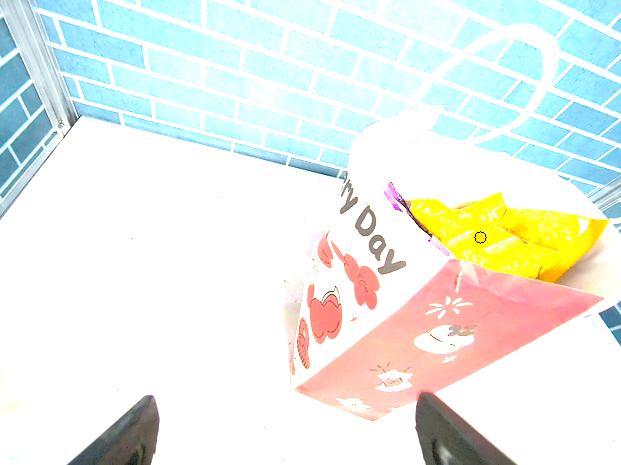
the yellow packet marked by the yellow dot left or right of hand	right
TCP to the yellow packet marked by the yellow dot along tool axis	13.6 centimetres
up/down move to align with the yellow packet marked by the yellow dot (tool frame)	up 0.2 centimetres
